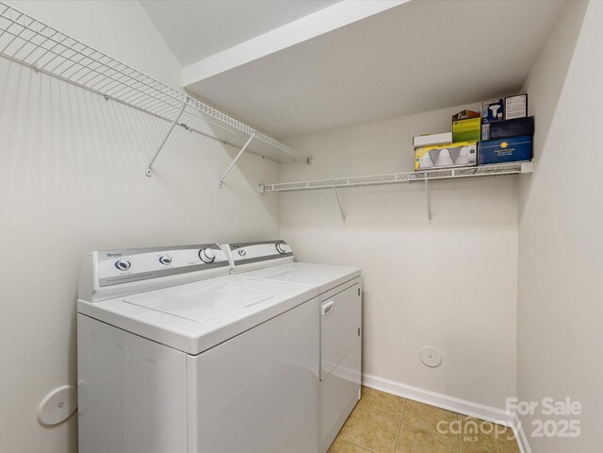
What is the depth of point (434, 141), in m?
1.675
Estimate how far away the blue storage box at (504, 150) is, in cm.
147.3
